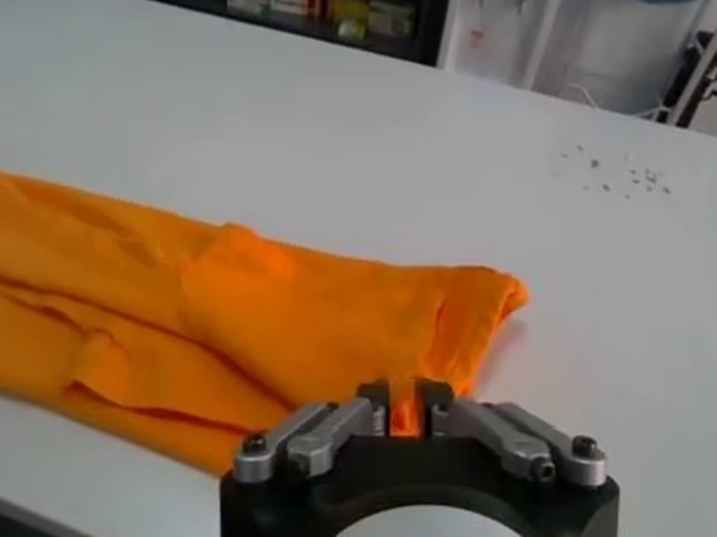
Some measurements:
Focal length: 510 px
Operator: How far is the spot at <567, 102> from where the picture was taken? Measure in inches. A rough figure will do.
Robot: Around 24 inches
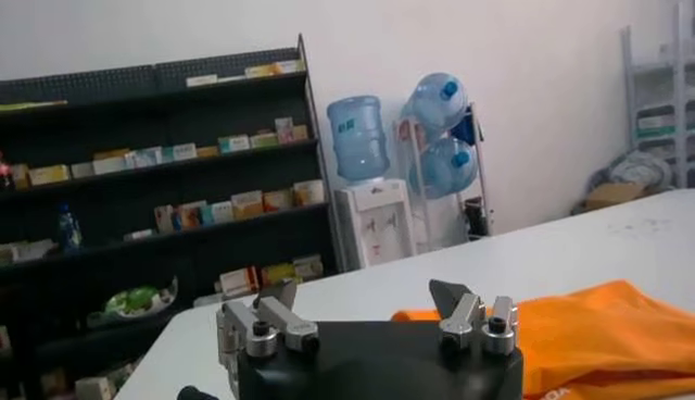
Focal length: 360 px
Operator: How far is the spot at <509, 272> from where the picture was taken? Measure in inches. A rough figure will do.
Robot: Around 22 inches
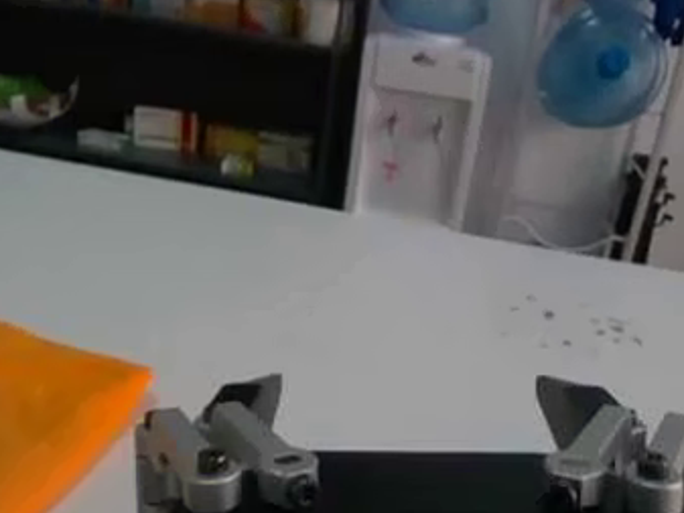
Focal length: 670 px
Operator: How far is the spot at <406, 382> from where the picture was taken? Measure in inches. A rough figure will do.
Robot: Around 17 inches
